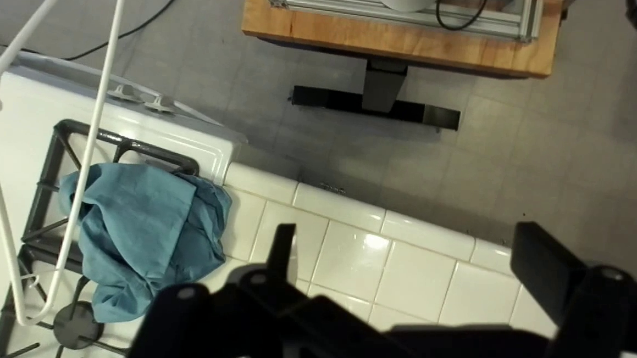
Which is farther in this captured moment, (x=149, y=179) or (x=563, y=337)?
(x=149, y=179)

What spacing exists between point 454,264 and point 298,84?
3.817 feet

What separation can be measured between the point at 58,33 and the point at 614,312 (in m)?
2.075

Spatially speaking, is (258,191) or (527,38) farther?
(527,38)

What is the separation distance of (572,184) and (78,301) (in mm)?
1700

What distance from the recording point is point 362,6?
0.772 meters

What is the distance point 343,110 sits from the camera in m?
1.531

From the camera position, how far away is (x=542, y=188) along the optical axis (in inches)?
63.02

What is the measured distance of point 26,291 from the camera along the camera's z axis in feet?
2.389

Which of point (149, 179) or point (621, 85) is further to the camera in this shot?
point (621, 85)

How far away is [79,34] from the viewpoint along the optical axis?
1.701 meters

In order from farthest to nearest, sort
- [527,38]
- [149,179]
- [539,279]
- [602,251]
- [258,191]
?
[602,251] → [527,38] → [258,191] → [149,179] → [539,279]

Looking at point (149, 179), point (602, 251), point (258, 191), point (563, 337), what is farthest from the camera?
point (602, 251)

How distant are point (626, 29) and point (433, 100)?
0.816 m

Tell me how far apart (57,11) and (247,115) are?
0.887m

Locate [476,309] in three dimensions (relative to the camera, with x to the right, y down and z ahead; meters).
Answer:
(0.263, 0.218, 0.659)

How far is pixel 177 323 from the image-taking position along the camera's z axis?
0.095 meters

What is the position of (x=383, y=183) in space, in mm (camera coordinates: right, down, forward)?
(266, 17, 1638)

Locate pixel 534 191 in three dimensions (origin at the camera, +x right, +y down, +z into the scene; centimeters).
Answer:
(87.5, 5.0, 160.2)

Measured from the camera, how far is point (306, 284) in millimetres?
684

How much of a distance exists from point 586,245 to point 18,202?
183.6 cm

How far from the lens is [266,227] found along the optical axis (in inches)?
27.20

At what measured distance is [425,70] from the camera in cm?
163.1
